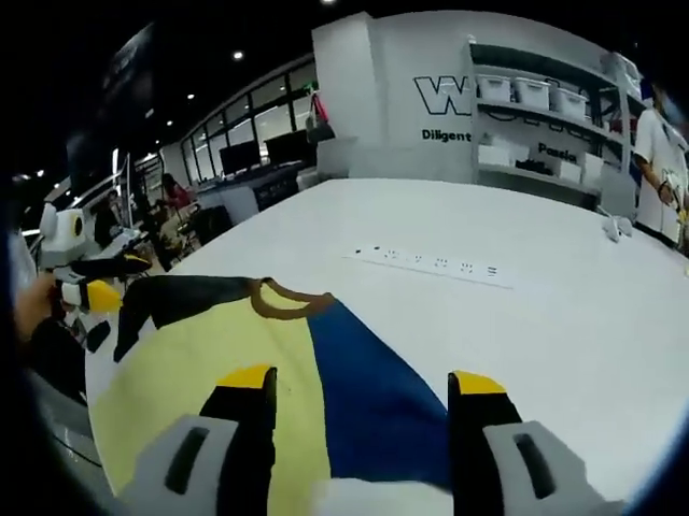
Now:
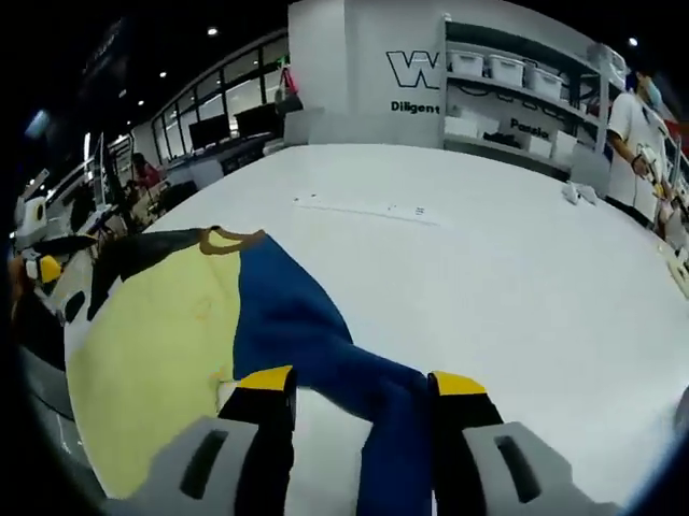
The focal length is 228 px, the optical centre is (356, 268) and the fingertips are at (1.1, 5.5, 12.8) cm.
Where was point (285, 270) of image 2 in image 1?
[371, 351]
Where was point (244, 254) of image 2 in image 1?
[313, 322]
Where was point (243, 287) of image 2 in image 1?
[323, 370]
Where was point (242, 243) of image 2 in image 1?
[308, 307]
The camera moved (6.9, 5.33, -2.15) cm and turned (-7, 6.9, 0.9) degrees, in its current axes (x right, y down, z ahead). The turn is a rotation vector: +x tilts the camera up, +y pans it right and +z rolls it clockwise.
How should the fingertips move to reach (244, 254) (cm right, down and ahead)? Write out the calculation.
In image 1: (313, 322)
Lens distortion: too large to triangulate
Depth ≈ 27.7 cm
Right of the camera ≈ -14.8 cm
Down from the camera ≈ -1.9 cm
Offset = (right, down, depth) − fingertips = (-14.8, -1.9, 27.7) − (1.1, 5.5, 12.8) = (-15.9, -7.4, 14.9) cm
Between the fingers? no
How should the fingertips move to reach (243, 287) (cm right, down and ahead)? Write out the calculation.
In image 1: (323, 370)
Lens distortion: too large to triangulate
Depth ≈ 22.8 cm
Right of the camera ≈ -12.4 cm
Down from the camera ≈ 2.1 cm
Offset = (right, down, depth) − fingertips = (-12.4, 2.1, 22.8) − (1.1, 5.5, 12.8) = (-13.5, -3.4, 10.0) cm
Between the fingers? no
